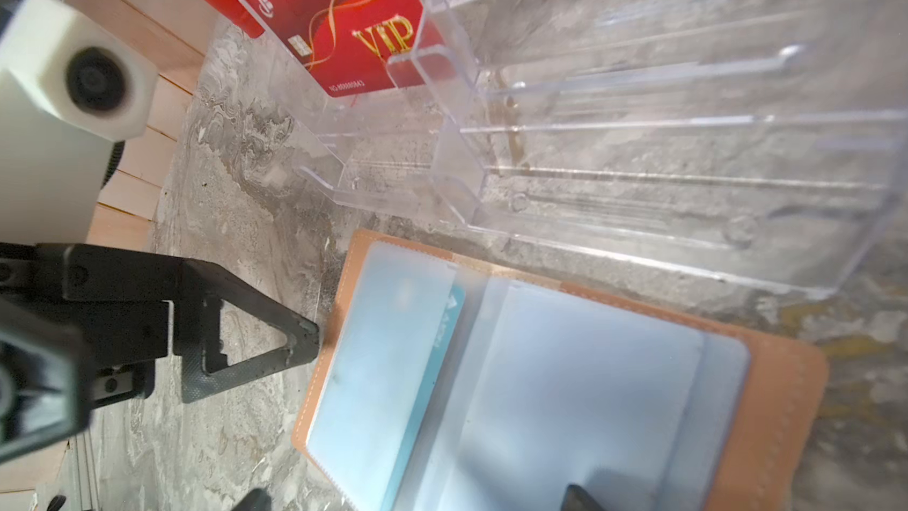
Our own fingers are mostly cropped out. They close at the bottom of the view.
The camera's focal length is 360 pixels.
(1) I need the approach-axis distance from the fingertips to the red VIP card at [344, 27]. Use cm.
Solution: 10.4
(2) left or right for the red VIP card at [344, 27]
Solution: left
